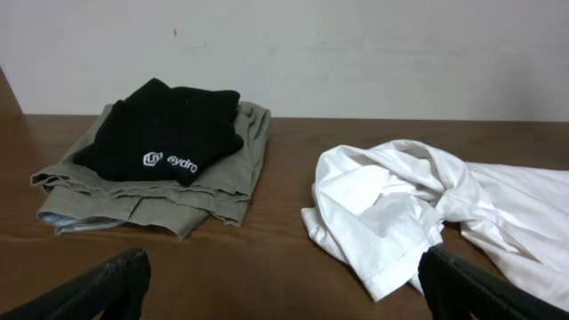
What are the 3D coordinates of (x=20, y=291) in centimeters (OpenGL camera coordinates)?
(-24.6, -12.1, -26.5)

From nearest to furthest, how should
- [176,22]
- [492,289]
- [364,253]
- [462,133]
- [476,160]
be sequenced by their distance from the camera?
[492,289]
[364,253]
[476,160]
[176,22]
[462,133]

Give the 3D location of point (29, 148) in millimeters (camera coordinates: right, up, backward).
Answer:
(-438, 20, -487)

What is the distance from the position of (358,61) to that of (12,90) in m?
0.706

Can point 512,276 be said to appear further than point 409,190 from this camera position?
No

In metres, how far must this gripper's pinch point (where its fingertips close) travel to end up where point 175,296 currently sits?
0.217

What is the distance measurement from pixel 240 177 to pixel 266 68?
27.9cm

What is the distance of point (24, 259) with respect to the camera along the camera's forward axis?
295 mm

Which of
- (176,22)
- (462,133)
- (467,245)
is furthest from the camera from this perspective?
(462,133)

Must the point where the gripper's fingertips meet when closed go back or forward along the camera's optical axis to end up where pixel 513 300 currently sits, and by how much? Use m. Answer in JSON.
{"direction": "back", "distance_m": 0.034}

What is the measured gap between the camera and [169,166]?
0.330 m

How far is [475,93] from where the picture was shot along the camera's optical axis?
1.941 ft

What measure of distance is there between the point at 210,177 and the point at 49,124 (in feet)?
1.483

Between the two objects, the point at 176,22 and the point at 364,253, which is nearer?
the point at 364,253

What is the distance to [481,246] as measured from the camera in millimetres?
316

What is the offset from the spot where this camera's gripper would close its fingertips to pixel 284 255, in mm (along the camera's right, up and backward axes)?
(-2, -67, -211)

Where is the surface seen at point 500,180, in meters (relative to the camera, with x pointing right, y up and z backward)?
(0.293, -0.028, -0.393)

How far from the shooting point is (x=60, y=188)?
13.02 inches

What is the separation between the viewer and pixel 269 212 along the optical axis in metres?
0.364

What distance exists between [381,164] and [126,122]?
1.094 ft

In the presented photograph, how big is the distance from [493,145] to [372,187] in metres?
0.347

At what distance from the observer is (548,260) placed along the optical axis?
0.299 metres

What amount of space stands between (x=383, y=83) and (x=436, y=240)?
0.364 m

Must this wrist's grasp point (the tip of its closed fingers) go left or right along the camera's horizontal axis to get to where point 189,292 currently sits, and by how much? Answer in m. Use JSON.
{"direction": "left", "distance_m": 0.089}

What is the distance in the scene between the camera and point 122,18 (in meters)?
0.518

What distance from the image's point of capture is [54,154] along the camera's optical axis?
0.474m

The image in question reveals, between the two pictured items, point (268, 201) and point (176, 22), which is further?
point (176, 22)
